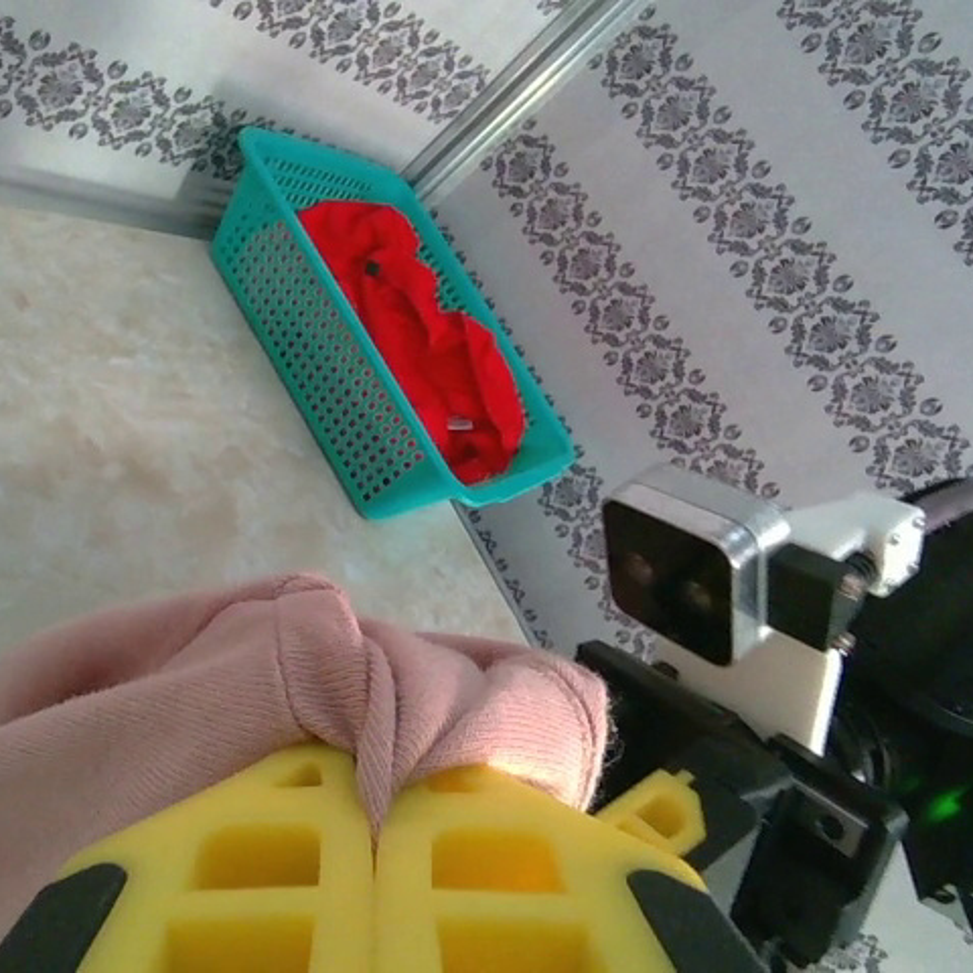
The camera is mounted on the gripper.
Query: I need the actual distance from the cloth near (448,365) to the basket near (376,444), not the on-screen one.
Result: The distance is about 20.4 cm.
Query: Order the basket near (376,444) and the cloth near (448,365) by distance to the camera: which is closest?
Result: Looks like the basket.
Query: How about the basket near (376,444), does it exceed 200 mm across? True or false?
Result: true
